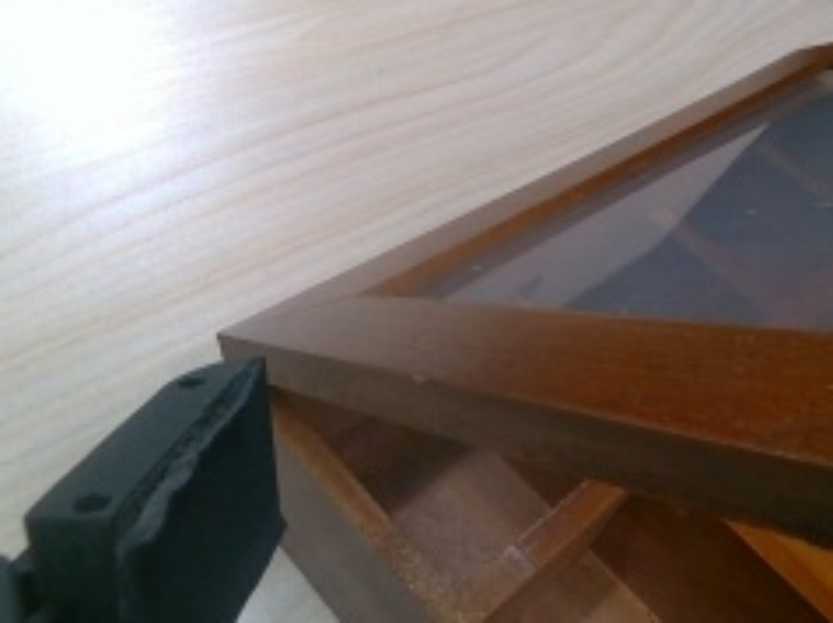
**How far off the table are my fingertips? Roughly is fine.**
10 cm

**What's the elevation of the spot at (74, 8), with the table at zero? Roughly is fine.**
0 cm

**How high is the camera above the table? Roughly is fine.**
19 cm

